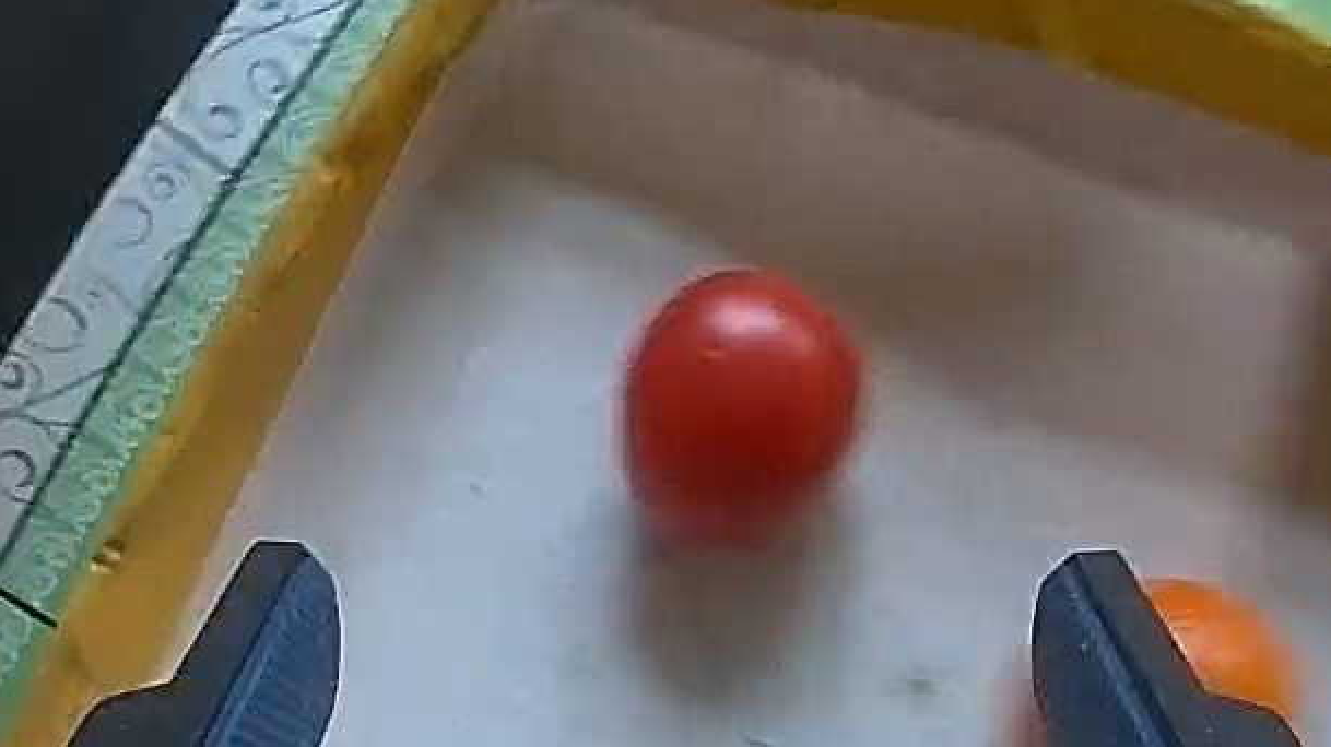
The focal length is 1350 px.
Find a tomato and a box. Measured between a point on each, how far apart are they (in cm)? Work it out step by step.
Tomato: pixel (741, 389), depth ≈ 15.5 cm
Box: pixel (1135, 18), depth ≈ 16.0 cm
Gap in the image plane ≈ 6.7 cm
Depth gap = 16.0 - 15.5 = 0.5 cm
Straight-line distance = √(gap in the image plane² + depth gap²) = √(6.7² + 0.5²) = 6.7 cm
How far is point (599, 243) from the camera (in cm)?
19.0
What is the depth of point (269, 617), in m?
0.103
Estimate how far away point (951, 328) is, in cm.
18.5
